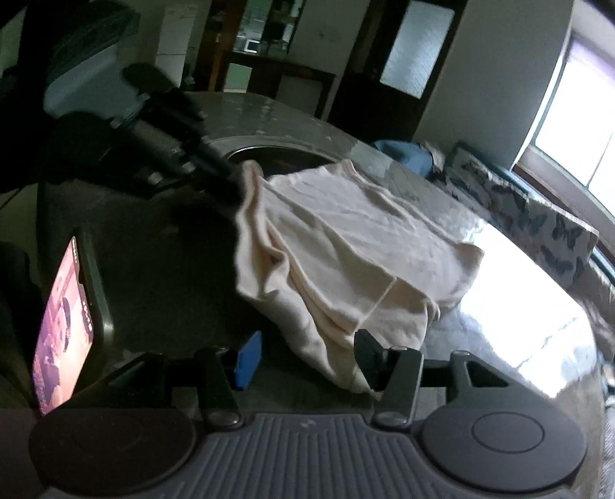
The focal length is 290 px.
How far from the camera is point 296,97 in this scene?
2.573 m

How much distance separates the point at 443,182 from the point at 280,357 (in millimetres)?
1713

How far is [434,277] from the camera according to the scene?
0.313 metres

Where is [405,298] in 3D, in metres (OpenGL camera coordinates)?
(0.078, -0.027, -0.228)

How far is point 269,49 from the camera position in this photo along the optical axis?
2103mm

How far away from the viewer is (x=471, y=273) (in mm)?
344

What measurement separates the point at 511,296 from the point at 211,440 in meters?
0.437

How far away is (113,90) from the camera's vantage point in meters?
0.148

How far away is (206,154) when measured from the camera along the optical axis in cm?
21.5

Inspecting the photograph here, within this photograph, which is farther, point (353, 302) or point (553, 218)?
point (553, 218)

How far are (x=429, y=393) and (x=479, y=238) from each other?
0.388 meters

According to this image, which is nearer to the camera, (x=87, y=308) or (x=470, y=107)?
(x=87, y=308)

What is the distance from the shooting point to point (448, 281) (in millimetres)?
319

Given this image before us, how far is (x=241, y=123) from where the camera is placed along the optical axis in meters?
0.564

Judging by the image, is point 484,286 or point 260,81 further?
point 260,81

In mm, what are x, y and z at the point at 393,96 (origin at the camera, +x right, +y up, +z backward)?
(731, 1517, -2156)

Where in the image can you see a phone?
(65, 326)

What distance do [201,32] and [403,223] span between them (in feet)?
15.566
